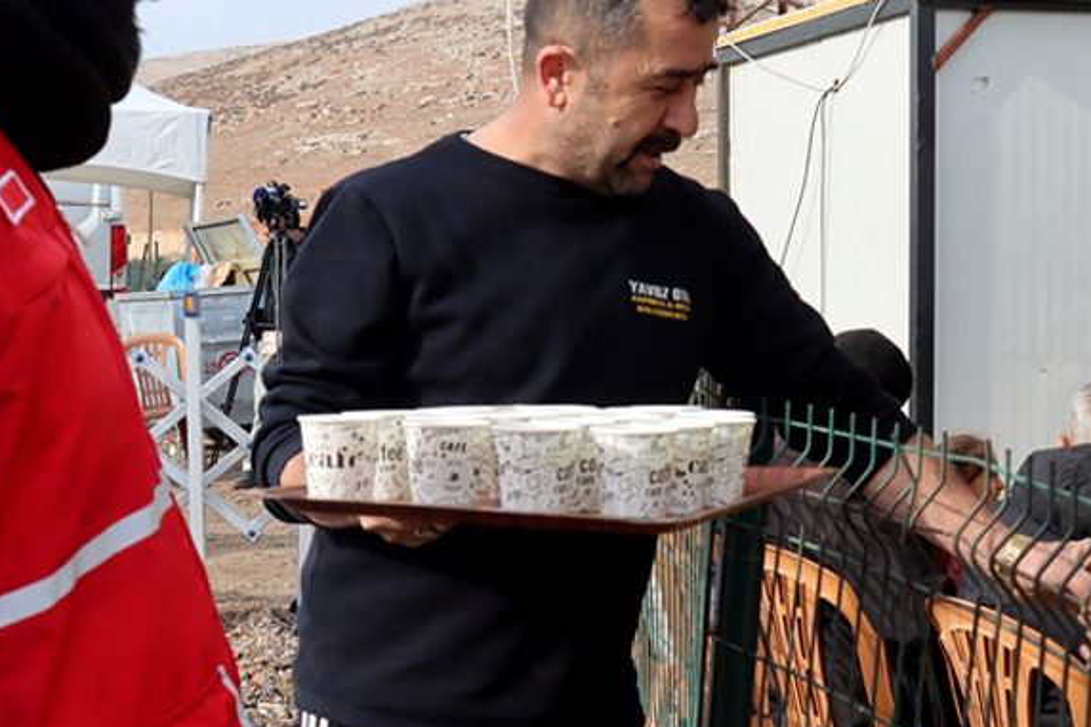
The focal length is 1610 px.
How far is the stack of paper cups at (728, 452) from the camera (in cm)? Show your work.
Edge pixels: (716, 409), (729, 506)
True size ≈ 12.0 cm
Size in the image = √((729 − 716)² + (506 − 409)²) = 98 px
Depth = focal length × true size / size in the image = 1610 × 12.0 / 98 = 197.1 cm
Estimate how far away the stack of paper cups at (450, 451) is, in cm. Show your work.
Edge pixels: (452, 407), (452, 507)
True size ≈ 11.6 cm
Size in the image = 507 − 407 = 100 px
Depth = focal length × true size / size in the image = 1610 × 11.6 / 100 = 186.8 cm
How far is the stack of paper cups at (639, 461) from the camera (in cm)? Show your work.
Edge pixels: (640, 416), (640, 520)
True size ≈ 12.1 cm
Size in the image = 520 − 416 = 104 px
Depth = focal length × true size / size in the image = 1610 × 12.1 / 104 = 187.3 cm
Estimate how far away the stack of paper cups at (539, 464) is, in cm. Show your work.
Edge pixels: (497, 466), (598, 466)
True size ≈ 11.8 cm
Size in the image = 598 − 497 = 101 px
Depth = focal length × true size / size in the image = 1610 × 11.8 / 101 = 188.1 cm
